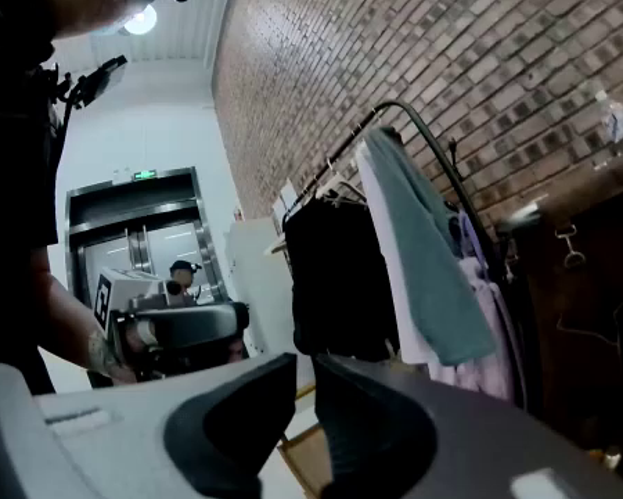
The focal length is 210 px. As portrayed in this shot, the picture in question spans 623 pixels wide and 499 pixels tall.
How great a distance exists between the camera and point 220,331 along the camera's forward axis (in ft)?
0.49

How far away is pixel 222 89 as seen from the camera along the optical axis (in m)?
2.70

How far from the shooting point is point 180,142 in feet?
9.27

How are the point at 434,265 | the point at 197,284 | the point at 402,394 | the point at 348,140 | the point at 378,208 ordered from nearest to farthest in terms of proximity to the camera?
1. the point at 402,394
2. the point at 434,265
3. the point at 378,208
4. the point at 348,140
5. the point at 197,284

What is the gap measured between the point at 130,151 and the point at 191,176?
1.15 meters

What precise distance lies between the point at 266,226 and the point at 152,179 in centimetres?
207.8

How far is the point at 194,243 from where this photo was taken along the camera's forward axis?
2.69 meters

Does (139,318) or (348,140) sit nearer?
(139,318)

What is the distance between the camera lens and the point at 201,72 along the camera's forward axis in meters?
3.28

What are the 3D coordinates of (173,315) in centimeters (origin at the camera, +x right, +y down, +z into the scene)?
(-11.4, 5.5, 15.0)

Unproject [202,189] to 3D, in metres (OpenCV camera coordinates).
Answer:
(-1.586, -0.889, 2.790)

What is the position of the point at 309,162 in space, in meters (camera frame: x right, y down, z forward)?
(-0.011, -0.583, 1.349)

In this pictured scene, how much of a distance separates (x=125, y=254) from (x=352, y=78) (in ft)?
10.36

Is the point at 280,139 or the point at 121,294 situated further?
the point at 280,139

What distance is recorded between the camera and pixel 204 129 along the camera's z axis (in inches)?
120.00

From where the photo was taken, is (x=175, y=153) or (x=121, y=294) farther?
(x=175, y=153)

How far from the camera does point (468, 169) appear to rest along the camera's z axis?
1.974ft

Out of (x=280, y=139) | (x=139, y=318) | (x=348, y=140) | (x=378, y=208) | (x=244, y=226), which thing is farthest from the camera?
(x=244, y=226)

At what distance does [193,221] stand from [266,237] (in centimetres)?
150.0

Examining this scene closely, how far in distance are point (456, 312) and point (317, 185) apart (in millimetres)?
829

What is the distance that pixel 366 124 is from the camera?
2.159 ft

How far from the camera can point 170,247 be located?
2.54m

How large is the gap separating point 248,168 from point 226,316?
2541 mm
